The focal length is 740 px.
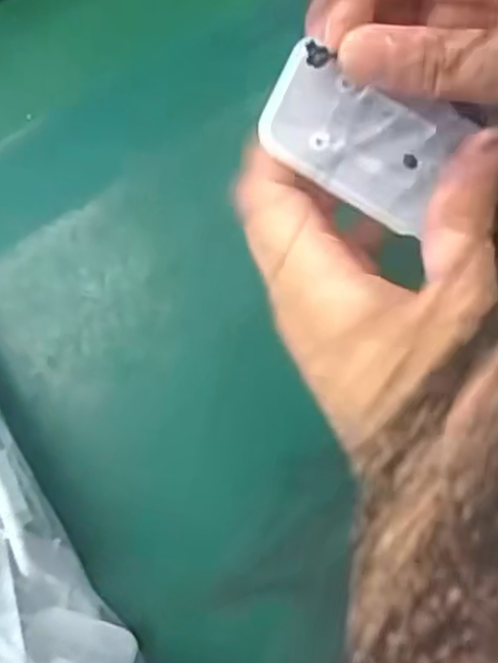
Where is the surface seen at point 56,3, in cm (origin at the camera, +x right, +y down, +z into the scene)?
(-9.6, -16.6, 35.7)

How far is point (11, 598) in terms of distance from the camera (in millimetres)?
272

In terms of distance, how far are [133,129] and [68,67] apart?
0.149 feet

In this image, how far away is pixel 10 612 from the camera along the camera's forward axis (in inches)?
10.64

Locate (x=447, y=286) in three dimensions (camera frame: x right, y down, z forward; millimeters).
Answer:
(55, -13, 202)

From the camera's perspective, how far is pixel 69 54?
354 mm

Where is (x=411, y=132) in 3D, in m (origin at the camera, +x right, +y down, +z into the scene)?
(0.049, -0.061, 0.217)

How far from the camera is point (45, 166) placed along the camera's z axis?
0.342 meters

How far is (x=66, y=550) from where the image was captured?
0.297 meters

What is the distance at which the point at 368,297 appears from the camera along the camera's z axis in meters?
0.194

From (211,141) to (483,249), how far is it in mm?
192

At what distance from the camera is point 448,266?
0.665 ft

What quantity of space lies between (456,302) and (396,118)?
59mm

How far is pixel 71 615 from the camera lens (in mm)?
291

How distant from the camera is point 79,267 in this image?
34.8cm
